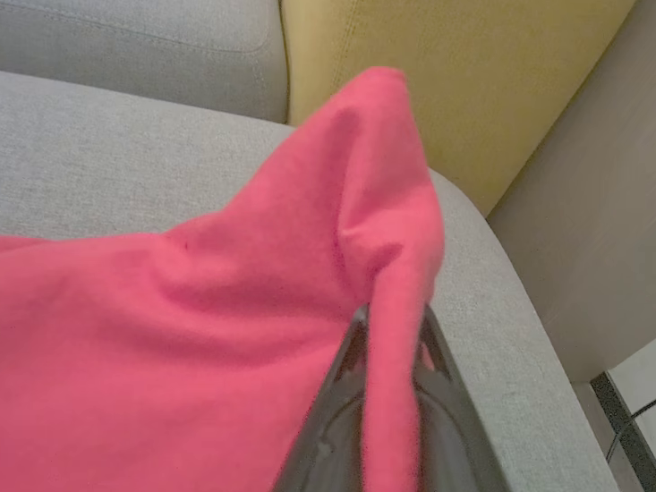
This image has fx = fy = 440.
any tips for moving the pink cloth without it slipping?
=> pinch a thick fold, lift slowly
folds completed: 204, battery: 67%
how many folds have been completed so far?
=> 204 folds
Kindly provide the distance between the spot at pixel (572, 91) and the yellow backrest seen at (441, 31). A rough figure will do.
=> 18 centimetres.
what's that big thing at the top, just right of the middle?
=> it's a yellow padded part of a sofa.
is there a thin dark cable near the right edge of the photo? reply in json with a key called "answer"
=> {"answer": "yes"}
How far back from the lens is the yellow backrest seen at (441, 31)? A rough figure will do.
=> 43 centimetres.
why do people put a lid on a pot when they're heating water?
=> the lid traps heat and steam so the water boils faster.
